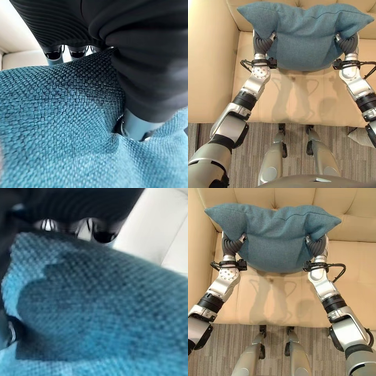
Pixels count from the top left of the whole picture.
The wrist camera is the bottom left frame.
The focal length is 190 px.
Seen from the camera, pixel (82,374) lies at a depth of 8.0 cm.
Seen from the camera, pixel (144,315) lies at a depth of 8.2 cm.
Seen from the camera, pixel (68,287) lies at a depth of 8.8 cm.
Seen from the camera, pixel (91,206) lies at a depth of 8.3 cm.
